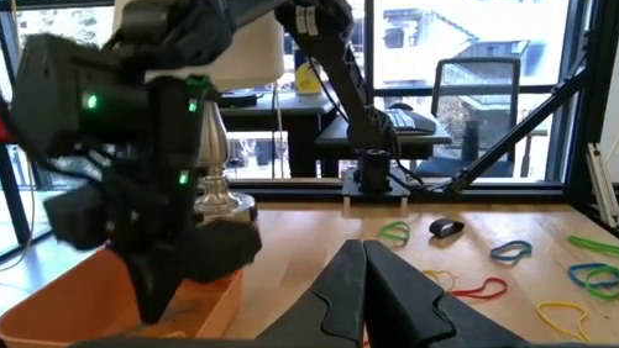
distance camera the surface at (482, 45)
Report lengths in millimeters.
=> Approximately 2498 millimeters.
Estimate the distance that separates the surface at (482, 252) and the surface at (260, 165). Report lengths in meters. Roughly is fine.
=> Estimated: 1.66 meters.
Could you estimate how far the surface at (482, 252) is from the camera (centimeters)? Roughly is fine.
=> Approximately 54 centimeters.
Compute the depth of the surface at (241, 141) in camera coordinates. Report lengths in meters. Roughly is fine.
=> Estimated at 2.10 meters.
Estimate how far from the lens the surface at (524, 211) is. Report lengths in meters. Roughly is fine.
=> I'd say 0.69 meters.
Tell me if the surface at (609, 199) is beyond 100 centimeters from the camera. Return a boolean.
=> False
